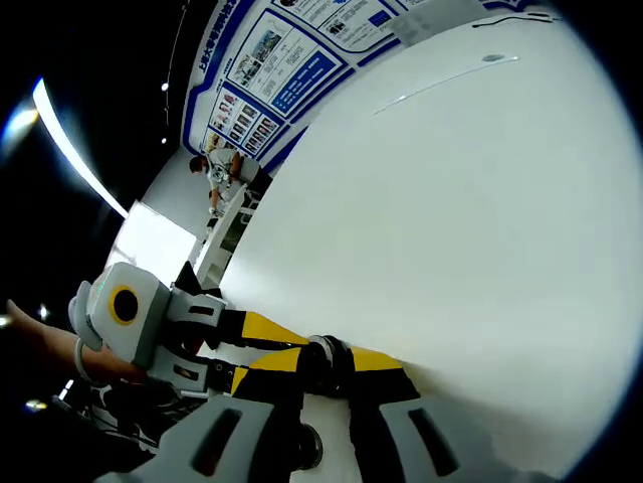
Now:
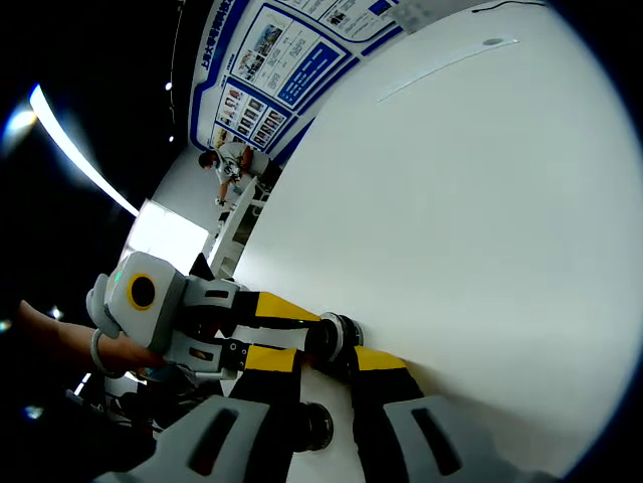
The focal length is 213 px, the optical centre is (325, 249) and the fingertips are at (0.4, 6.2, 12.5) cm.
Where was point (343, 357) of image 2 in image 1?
[328, 381]
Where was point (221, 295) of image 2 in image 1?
[206, 312]
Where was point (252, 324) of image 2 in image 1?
[238, 343]
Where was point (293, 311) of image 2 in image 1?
[281, 333]
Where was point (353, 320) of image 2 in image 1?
[341, 341]
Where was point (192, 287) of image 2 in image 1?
[176, 301]
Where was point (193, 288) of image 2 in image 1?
[177, 302]
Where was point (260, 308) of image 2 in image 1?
[247, 329]
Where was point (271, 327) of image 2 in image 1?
[258, 347]
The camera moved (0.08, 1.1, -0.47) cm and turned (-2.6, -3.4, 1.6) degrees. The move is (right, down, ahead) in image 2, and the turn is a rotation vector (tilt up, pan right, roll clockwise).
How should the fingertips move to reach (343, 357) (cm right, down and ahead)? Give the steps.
Same point in image 1: (328, 381)
Lens distortion: too large to triangulate
Estimated depth ≈ 12.1 cm
Right of the camera ≈ 1.1 cm
Down from the camera ≈ 6.8 cm
Offset = (right, down, depth) − fingertips = (1.1, 6.8, 12.1) − (0.4, 6.2, 12.5) = (0.7, 0.6, -0.4) cm
Between the fingers? yes
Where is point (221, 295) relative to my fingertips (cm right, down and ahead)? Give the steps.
Same point in image 1: (206, 312)
Lens distortion: too large to triangulate
Estimated depth ≈ 15.6 cm
Right of the camera ≈ -8.5 cm
Down from the camera ≈ 3.7 cm
Offset = (right, down, depth) − fingertips = (-8.5, 3.7, 15.6) − (0.4, 6.2, 12.5) = (-8.9, -2.5, 3.1) cm
Between the fingers? no
